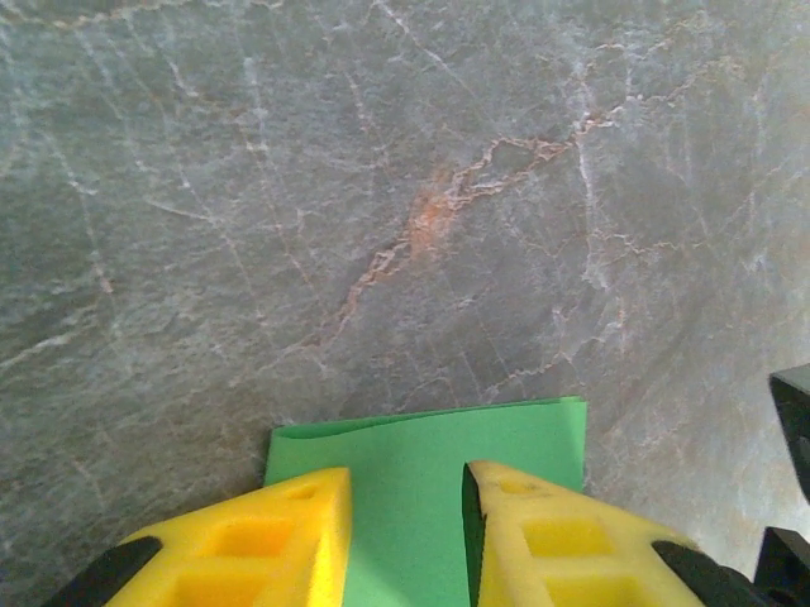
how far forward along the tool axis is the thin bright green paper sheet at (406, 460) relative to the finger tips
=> 1.2 cm
